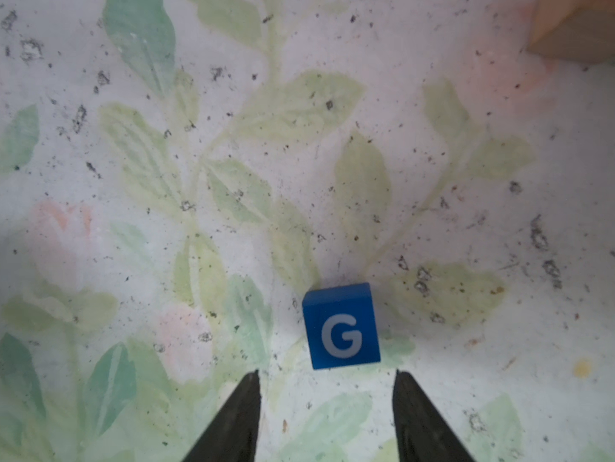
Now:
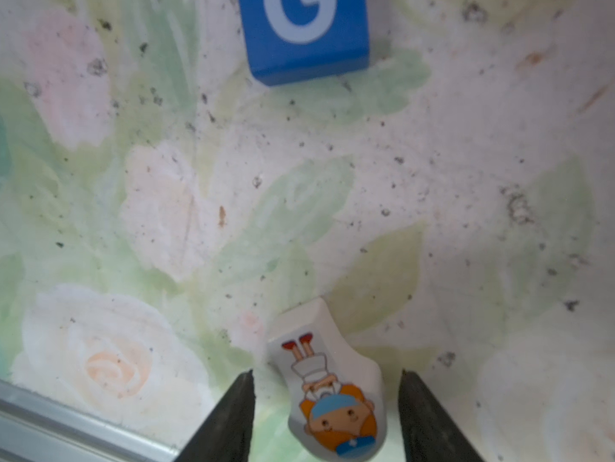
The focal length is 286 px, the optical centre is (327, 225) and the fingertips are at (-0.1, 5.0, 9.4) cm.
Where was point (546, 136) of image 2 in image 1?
[486, 382]
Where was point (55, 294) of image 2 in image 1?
out of view
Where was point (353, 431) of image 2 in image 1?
out of view
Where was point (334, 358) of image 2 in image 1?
out of view
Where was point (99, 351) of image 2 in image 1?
out of view
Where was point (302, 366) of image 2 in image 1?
out of view
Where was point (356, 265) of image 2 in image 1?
[376, 456]
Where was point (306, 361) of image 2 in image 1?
out of view
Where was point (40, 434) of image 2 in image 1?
out of view
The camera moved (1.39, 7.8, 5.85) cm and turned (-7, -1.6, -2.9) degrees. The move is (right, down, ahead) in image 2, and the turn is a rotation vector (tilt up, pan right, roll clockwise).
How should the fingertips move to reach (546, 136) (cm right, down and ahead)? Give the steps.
Same point in image 1: (486, 382)
Lens distortion: small, but non-square pixels can throw off triangulation
Depth ≈ 7.9 cm
Right of the camera ≈ 6.1 cm
Down from the camera ≈ -2.3 cm
From the fingertips = (right, down, depth) - fingertips = (6.1, -2.3, 7.9) - (-0.1, 5.0, 9.4) = (6.2, -7.3, -1.5) cm
Between the fingers? no
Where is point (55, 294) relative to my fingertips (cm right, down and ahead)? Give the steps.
Same point in image 1: out of view, so can't triangulate
Depth ≈ 11.4 cm
Right of the camera ≈ -10.9 cm
Down from the camera ≈ 2.5 cm
From the fingertips = (right, down, depth) - fingertips = (-10.9, 2.5, 11.4) - (-0.1, 5.0, 9.4) = (-10.8, -2.5, 2.0) cm
Between the fingers? no
